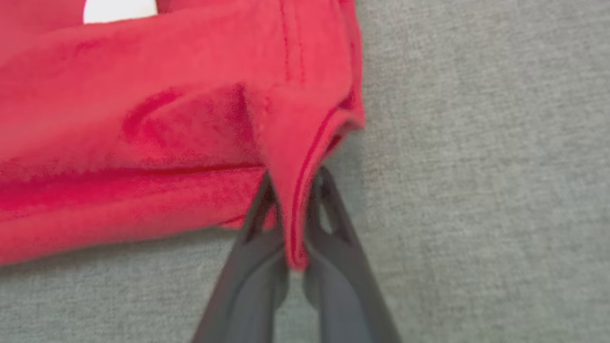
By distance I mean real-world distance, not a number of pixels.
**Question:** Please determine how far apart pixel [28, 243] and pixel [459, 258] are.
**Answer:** Approximately 132 millimeters

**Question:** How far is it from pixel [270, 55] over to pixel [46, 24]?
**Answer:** Approximately 108 millimeters

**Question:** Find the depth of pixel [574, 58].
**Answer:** Approximately 133 millimeters

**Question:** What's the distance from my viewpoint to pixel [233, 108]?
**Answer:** Approximately 120 millimeters

